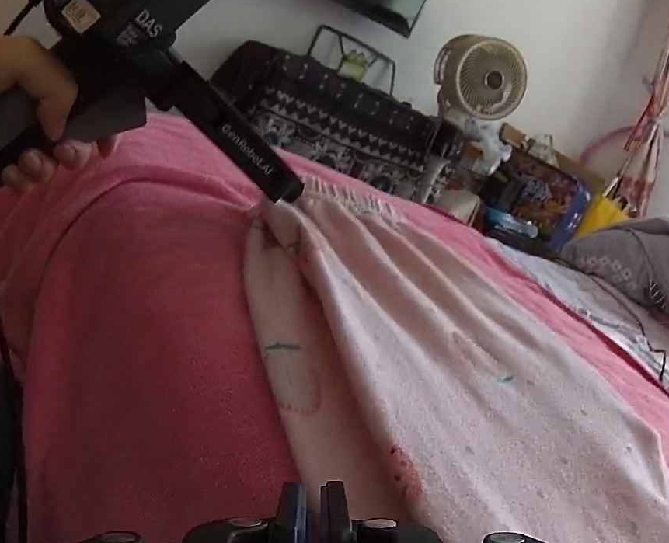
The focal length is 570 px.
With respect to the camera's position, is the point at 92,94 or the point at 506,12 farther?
the point at 506,12

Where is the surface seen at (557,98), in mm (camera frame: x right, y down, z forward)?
(1033, -837, 2502)

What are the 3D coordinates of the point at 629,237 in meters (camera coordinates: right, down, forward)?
(0.662, -0.096, 1.189)

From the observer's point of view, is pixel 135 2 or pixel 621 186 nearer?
pixel 135 2

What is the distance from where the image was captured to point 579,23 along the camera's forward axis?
232.8 centimetres

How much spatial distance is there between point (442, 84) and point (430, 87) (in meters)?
0.383

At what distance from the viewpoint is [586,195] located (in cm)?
226.9

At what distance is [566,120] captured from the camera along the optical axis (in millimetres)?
2627

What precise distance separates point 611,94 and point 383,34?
1479mm

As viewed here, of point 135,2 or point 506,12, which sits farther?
point 506,12

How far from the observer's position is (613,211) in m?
2.411

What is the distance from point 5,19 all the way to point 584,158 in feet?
8.617

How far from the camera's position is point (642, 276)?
1137mm

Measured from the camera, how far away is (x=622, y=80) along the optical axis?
2609 millimetres

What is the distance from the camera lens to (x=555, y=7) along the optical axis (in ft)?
7.235

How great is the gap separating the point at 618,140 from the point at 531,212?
0.870 metres

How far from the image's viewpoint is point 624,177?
2.529 meters

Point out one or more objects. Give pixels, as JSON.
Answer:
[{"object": "trousers", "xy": [461, 383]}]
